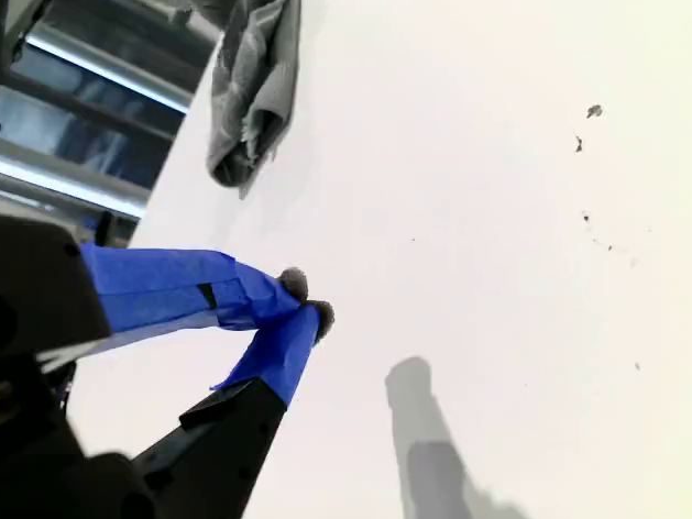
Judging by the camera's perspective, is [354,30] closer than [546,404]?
No

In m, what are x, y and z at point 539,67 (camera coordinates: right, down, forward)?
(0.054, -0.054, 0.140)

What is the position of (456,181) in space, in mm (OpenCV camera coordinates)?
(35, -24, 156)

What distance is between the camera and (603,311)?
106 millimetres

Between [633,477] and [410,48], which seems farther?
[410,48]

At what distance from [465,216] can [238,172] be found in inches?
8.20

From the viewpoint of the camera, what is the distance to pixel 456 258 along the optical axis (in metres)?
0.15

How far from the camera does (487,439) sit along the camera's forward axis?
12.1 cm

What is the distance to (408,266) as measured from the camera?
0.16 metres

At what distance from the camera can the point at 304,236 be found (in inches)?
9.13

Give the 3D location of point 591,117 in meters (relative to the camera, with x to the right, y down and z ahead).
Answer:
(0.060, -0.035, 0.121)

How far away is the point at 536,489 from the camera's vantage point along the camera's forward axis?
0.11 metres

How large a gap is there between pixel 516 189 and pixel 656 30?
47 mm

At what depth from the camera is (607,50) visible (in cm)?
12.3

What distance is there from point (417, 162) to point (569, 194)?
0.07 m

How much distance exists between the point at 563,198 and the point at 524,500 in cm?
7.0

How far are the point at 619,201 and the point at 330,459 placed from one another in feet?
0.39

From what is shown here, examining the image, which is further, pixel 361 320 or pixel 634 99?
pixel 361 320

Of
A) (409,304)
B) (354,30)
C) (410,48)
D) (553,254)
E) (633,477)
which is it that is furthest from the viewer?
(354,30)

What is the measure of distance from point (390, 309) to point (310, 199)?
90 millimetres

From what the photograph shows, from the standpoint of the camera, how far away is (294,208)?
249mm

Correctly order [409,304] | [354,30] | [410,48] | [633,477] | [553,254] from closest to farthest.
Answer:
[633,477], [553,254], [409,304], [410,48], [354,30]

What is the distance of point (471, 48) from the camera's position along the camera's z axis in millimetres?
169
